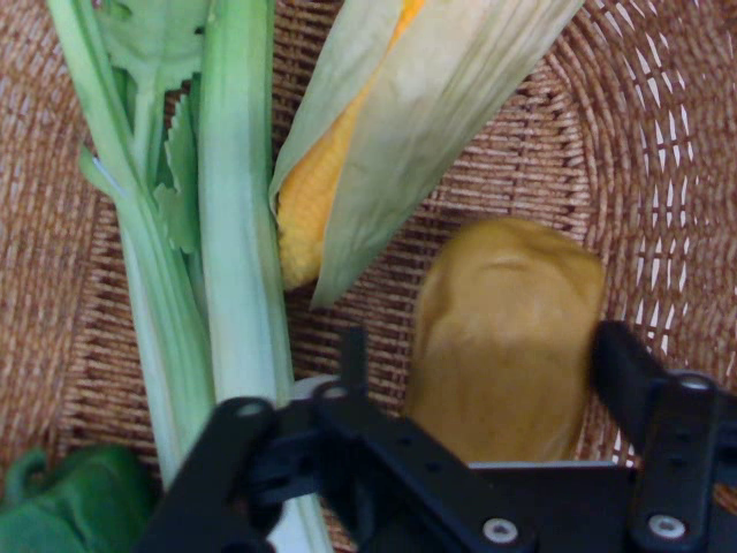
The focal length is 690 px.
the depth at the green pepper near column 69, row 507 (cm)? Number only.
19.5
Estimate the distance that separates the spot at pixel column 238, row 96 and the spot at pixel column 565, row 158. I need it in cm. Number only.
11.1
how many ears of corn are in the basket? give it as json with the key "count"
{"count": 1}
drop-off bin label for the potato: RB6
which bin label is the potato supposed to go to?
the potato should go to bin RB6.
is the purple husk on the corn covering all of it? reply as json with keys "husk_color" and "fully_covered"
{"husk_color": "pale green, not purple", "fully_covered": false}
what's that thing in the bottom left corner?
a green pepper
